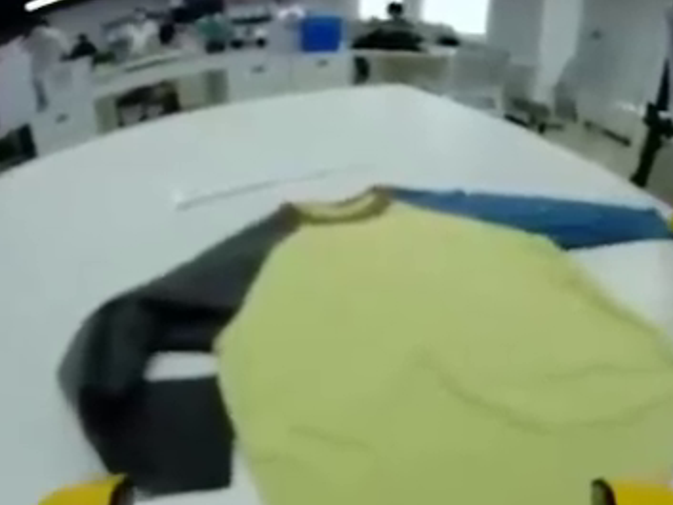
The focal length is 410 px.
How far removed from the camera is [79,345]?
26.7 centimetres

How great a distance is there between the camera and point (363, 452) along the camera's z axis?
21.4cm

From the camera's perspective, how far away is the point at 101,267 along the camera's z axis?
39.0 centimetres

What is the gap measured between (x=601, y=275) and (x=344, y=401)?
311mm

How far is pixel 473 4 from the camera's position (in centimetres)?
427.1

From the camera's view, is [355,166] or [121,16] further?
[121,16]

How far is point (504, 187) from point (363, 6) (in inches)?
241.63

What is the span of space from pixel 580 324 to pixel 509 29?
14.884 feet

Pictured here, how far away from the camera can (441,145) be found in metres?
0.69

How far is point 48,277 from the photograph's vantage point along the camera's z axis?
0.38m

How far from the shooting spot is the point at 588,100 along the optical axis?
360.9 cm

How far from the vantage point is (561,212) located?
463 millimetres

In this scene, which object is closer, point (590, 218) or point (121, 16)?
point (590, 218)

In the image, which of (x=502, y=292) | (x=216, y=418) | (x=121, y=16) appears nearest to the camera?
(x=216, y=418)

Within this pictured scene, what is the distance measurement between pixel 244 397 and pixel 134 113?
4.79 meters

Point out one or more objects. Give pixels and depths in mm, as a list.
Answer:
- yellow garment (448, 420): 230 mm

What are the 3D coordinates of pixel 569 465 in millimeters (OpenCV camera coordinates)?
(143, 126, 193)

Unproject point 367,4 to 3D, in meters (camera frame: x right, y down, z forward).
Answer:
(0.403, -3.829, 5.362)
